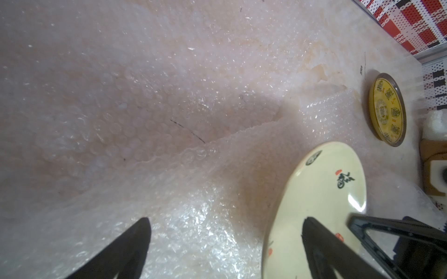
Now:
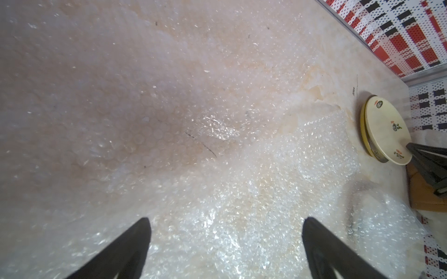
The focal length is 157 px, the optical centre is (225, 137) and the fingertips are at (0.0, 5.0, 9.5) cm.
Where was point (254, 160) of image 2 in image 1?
[250, 147]
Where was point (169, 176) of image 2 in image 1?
[153, 169]
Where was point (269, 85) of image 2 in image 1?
[266, 65]
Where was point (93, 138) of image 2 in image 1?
[60, 128]
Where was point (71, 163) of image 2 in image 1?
[35, 158]
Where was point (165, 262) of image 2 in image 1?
[151, 263]
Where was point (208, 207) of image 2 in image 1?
[199, 201]
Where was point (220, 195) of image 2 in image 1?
[213, 188]
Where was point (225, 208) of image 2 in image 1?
[220, 202]
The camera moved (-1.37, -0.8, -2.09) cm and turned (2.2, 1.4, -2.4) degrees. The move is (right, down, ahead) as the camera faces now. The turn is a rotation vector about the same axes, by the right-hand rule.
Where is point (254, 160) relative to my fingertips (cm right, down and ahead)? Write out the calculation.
Same point in image 1: (250, 147)
Lens distortion: small
Without the rotation = (250, 147) rotated by (-2.2, -1.4, 2.4) degrees = (246, 154)
Parallax in x = 246 - 254 = -8 px, too small to triangulate
Depth ≈ 21.5 cm
Right of the camera ≈ 4.0 cm
Down from the camera ≈ 2.9 cm
Offset = (right, down, depth) - fingertips = (4.0, 2.9, 21.5) - (0.0, 5.0, 9.5) = (4.0, -2.1, 12.0) cm
Between the fingers? no
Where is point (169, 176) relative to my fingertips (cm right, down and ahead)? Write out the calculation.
Same point in image 1: (153, 169)
Lens distortion: small
Without the rotation = (153, 169) rotated by (-2.2, -1.4, 2.4) degrees = (146, 173)
Parallax in x = 146 - 169 = -23 px
Pixels from centre = 146 - 225 = -79 px
Depth = (focal length · move right - pixels from centre · move ahead) / parallax = (157 · (-1.37) - (-79) · (-2.09)) / (-23) = (-215.09 - 165.11) / (-23) = -380.2 / (-23) = 16.5 cm
Right of the camera ≈ -5.9 cm
Down from the camera ≈ 3.8 cm
Offset = (right, down, depth) - fingertips = (-5.9, 3.8, 16.5) - (0.0, 5.0, 9.5) = (-5.9, -1.2, 7.0) cm
Between the fingers? no
